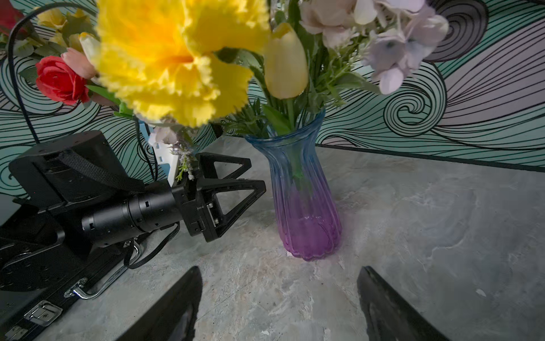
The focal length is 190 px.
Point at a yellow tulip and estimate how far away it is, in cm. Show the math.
Pixel: (286, 69)
Endpoints: (263, 63), (306, 57)
Apparent span = √((306 − 263)² + (63 − 57)²) = 43 px
Real span ≈ 3.0 cm
Distance = focal length × real span ÷ apparent span = 190 × 3.0 ÷ 43 = 13.3 cm
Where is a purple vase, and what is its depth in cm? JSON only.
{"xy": [307, 216], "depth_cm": 26.8}
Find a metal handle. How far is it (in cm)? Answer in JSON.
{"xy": [76, 289], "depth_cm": 35.5}
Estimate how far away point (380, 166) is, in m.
0.451
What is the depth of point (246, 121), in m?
0.202
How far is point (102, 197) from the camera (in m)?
0.214
